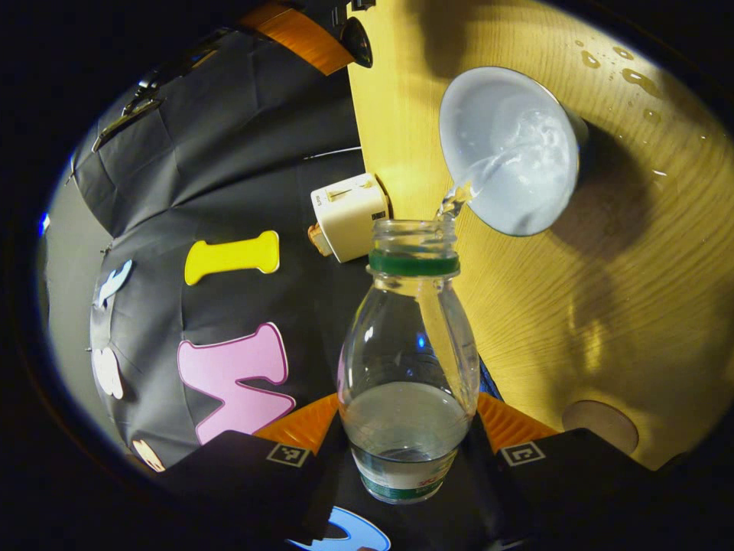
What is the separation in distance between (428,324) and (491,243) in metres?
0.17

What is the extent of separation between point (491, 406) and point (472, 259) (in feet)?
0.66

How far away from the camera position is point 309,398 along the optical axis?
41.9 centimetres

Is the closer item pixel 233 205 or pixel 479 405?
pixel 479 405

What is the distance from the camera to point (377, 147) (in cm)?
44.9

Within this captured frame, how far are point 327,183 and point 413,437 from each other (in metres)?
0.70

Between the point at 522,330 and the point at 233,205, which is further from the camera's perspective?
the point at 233,205

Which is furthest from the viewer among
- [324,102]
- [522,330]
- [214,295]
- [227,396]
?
[324,102]

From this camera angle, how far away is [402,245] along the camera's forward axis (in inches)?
3.16

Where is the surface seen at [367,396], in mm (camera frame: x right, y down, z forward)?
(-1, 52, 83)

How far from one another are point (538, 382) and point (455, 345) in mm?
215

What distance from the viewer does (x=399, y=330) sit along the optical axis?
8.1 cm

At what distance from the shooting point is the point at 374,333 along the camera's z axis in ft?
0.28

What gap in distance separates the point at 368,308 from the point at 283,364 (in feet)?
1.50

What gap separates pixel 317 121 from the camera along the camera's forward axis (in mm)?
668

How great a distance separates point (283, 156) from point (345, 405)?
0.77 meters

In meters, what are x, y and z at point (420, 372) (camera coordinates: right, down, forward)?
(0.018, 0.039, 0.078)

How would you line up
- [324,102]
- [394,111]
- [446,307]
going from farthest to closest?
[324,102]
[394,111]
[446,307]

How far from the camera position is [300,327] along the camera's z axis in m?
0.52

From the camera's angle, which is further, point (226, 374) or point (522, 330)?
point (226, 374)

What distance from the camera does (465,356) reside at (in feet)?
0.26

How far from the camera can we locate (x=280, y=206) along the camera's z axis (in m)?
0.62

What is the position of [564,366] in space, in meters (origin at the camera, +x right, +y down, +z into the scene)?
(0.163, 0.089, 0.143)
